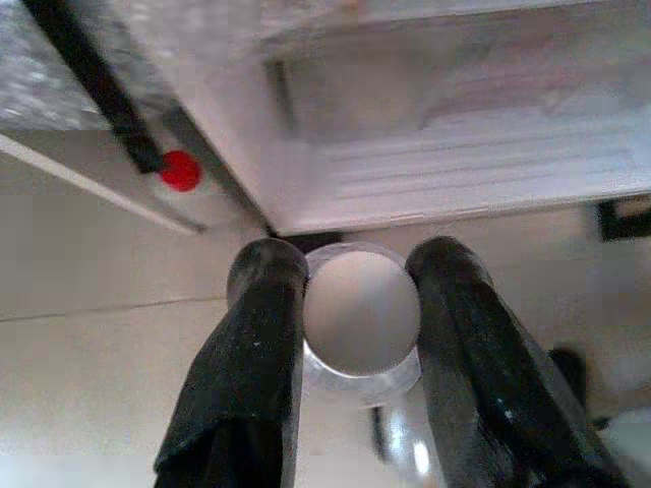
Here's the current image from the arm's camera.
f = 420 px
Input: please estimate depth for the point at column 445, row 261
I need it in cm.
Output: ~8.6 cm
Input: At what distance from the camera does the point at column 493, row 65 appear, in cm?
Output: ~44.5 cm
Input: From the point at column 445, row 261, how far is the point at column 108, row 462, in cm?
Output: ~74.6 cm
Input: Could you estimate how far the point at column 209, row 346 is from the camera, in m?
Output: ~0.067 m
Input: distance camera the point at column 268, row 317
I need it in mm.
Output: ~68 mm
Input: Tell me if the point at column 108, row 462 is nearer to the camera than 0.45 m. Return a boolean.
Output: False
